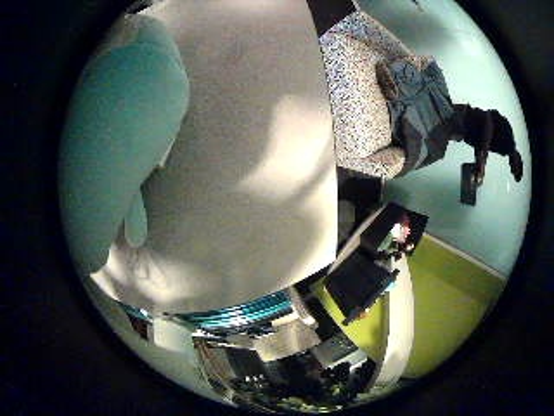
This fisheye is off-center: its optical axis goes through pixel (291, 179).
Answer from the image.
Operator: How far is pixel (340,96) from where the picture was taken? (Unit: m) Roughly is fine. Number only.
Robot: 0.57
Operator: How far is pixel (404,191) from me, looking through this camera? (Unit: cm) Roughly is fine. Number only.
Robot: 128
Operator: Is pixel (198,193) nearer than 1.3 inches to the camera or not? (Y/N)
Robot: N
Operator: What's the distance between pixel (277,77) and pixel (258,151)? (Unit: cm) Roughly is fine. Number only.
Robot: 5
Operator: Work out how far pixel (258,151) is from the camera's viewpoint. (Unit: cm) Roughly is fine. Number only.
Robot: 8
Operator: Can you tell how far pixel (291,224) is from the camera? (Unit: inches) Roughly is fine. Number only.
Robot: 4
